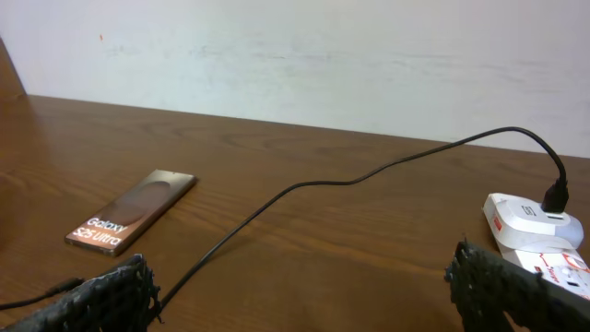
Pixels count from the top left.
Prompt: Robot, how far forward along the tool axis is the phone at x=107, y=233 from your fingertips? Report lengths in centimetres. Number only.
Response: 20.4

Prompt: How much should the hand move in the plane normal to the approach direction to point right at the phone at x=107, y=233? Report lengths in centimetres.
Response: 21.4 left, 14.3 down

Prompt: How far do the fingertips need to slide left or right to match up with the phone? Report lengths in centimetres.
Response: 21.4 left

